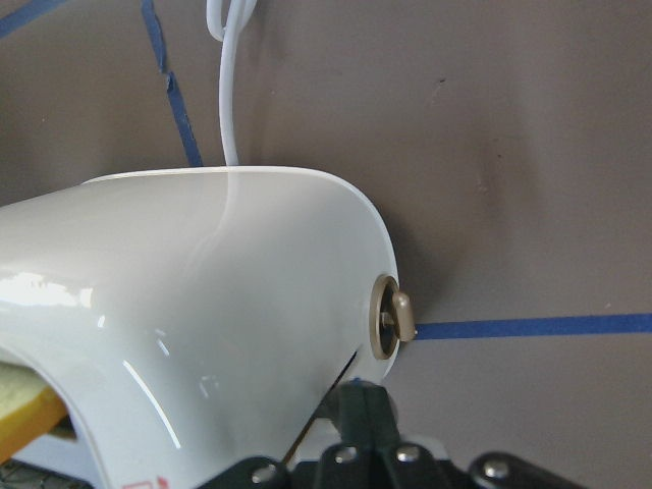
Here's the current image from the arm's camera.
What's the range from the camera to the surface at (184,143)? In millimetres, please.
About 284 millimetres.
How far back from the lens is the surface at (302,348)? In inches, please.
About 6.2 inches.
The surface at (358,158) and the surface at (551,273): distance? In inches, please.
About 4.4 inches.
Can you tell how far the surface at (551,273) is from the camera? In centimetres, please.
About 22.7 centimetres.
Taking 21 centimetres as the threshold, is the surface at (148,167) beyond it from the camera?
Yep.
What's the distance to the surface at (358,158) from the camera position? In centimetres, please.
About 24.5 centimetres.
